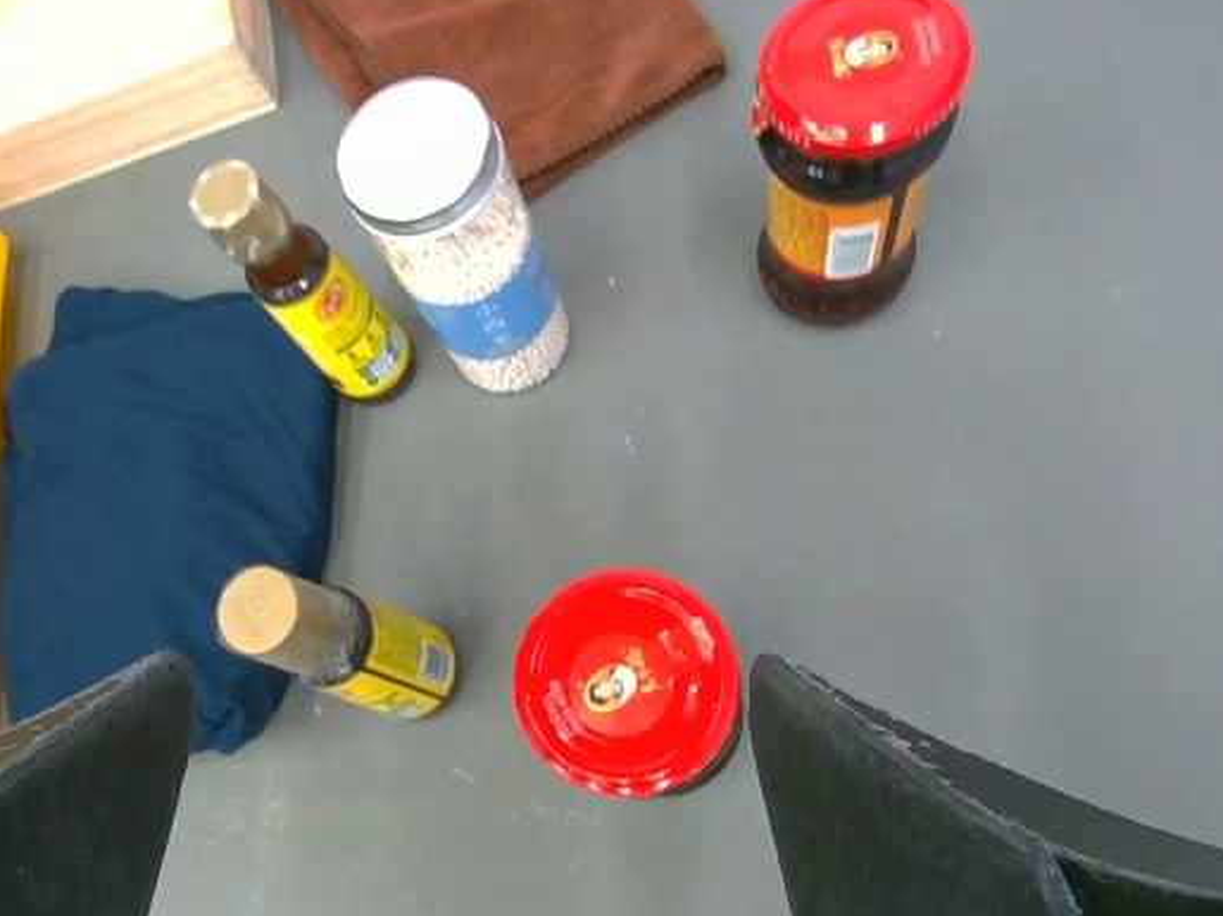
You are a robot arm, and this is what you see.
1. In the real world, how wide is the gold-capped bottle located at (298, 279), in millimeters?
36 mm
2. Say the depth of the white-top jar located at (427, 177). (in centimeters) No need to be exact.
32 cm
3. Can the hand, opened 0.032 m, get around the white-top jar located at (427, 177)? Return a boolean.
false
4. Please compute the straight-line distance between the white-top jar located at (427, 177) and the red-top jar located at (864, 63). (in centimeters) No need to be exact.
15 cm
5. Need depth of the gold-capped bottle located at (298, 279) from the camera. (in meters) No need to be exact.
0.37 m
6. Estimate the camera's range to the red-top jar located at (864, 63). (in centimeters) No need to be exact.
30 cm
